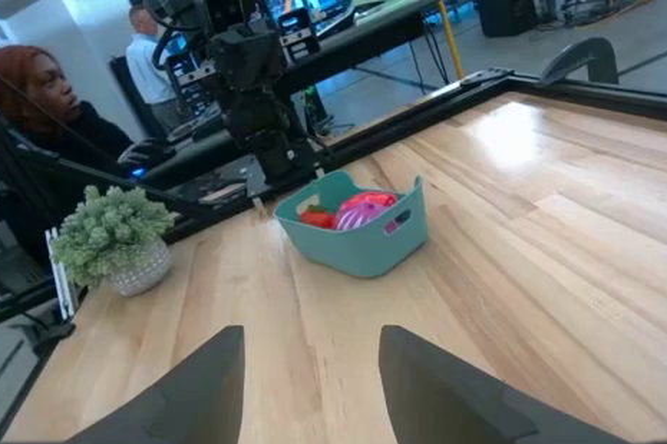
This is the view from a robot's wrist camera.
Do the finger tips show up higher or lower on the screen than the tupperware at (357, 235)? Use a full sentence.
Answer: The finger tips are lower in the image.
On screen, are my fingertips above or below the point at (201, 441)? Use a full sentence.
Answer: The fingertips appear above the point at (201, 441) in the image.
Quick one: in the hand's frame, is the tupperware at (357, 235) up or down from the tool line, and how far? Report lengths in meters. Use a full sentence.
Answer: The up/down offset of the tupperware at (357, 235) from the tool axis, in the tool frame, is 0.062 meters down.
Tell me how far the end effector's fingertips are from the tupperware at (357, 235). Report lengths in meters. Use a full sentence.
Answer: The gap from the gripper tips to the tupperware at (357, 235) is around 0.294 meters.
